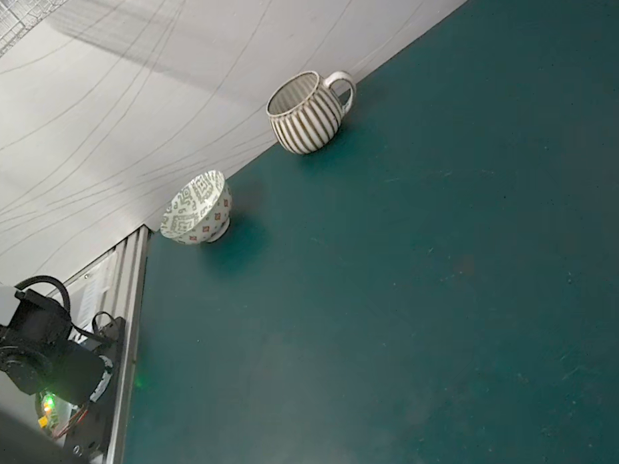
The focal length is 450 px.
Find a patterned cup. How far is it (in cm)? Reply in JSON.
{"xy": [306, 110], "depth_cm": 62.1}
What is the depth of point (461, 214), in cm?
45.7
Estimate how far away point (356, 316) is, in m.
0.45
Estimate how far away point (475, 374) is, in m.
0.35
